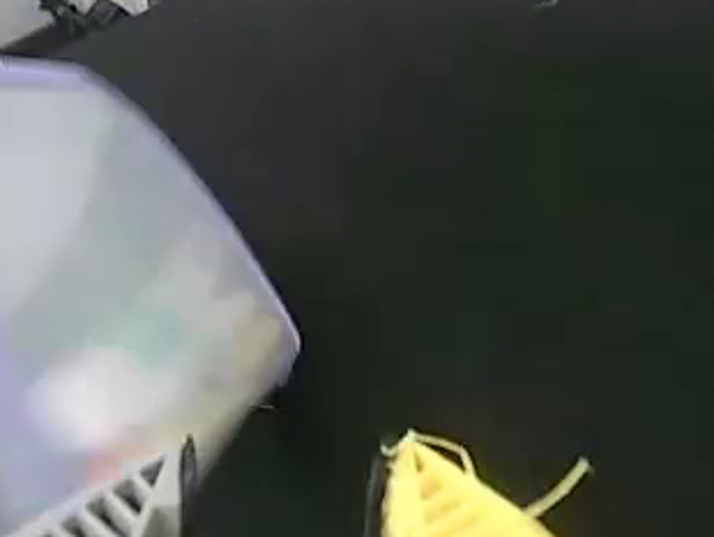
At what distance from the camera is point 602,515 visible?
31.3cm

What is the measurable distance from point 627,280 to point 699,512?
82 millimetres

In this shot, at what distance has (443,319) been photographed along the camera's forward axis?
360 mm

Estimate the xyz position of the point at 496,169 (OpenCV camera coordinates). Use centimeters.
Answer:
(5.3, -3.8, 40.2)

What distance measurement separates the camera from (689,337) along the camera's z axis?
1.136ft

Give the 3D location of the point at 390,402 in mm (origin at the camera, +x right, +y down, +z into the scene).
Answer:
(10, 42, 343)

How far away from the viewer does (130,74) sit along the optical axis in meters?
0.466

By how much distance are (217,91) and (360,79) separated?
2.48 inches

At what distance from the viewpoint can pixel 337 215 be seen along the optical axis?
0.396 metres

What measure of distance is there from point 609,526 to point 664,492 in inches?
0.75

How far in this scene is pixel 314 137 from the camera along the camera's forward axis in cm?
42.4

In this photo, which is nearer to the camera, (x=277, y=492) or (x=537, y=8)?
(x=277, y=492)

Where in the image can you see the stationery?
[130,360]

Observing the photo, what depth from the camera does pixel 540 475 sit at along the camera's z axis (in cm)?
32.2

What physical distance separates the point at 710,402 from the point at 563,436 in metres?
0.045

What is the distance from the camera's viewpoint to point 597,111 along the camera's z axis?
0.416m
